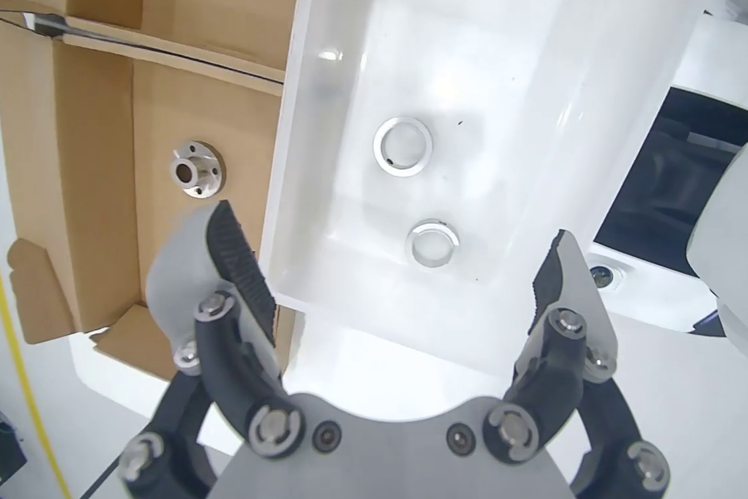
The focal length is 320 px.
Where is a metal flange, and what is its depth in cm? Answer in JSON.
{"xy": [198, 170], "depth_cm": 29.4}
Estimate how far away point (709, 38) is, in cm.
48.8
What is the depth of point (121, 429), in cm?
163.7
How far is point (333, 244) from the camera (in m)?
0.313
